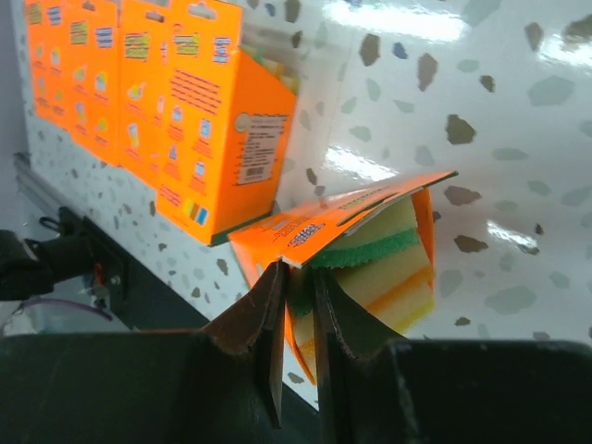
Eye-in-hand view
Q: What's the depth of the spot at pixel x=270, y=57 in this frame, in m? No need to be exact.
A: 0.28 m.
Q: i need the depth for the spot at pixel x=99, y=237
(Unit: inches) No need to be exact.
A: 21 in.
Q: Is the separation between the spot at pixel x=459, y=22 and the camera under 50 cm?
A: Yes.
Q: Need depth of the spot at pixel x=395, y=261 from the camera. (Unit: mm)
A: 167 mm.
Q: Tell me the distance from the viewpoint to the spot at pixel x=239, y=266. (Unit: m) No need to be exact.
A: 0.36 m.
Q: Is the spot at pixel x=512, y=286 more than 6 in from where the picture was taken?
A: Yes.
